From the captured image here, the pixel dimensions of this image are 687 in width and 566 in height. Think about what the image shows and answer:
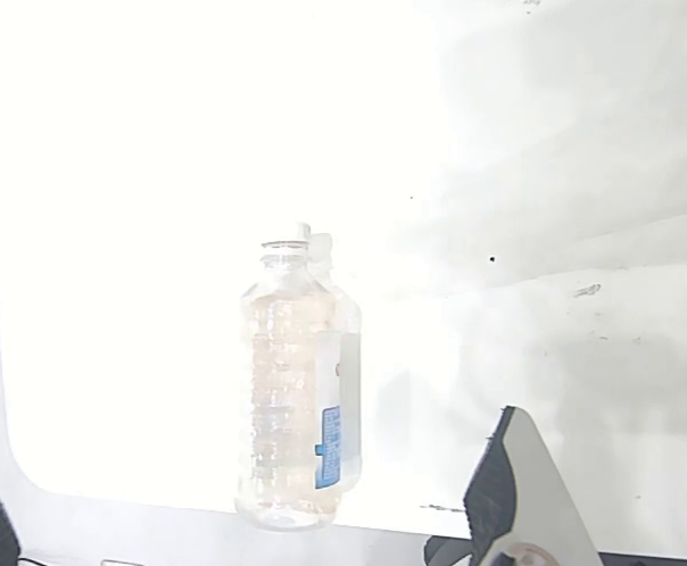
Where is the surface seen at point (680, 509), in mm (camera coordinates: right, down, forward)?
(185, 124, 314)

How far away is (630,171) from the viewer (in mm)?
333

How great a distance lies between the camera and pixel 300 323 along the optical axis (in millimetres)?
314

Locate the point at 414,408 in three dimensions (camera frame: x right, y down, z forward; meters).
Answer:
(0.045, 0.078, 0.345)

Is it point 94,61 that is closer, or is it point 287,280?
point 287,280

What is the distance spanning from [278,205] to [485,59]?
14.3cm

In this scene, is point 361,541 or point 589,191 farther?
point 361,541

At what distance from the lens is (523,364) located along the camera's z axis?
1.101 feet

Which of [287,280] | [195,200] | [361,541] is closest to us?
[287,280]

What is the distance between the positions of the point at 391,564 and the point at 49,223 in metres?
0.81

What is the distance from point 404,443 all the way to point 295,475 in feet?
0.26

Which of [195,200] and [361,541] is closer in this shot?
[195,200]

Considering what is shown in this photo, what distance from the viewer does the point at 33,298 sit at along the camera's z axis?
40.4 centimetres

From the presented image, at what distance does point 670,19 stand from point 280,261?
0.798ft

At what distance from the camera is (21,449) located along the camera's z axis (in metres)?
0.40

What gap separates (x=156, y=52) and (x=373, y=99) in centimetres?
16.2

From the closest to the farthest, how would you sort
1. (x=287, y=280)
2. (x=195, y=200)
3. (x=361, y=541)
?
(x=287, y=280)
(x=195, y=200)
(x=361, y=541)

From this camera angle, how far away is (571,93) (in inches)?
13.59

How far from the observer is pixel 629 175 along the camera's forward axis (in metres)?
0.33

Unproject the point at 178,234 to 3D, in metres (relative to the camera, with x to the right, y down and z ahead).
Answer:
(-0.115, -0.036, 0.383)

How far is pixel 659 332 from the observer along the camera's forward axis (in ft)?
1.06

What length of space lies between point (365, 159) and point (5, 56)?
12.23 inches

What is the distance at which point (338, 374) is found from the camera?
1.064ft
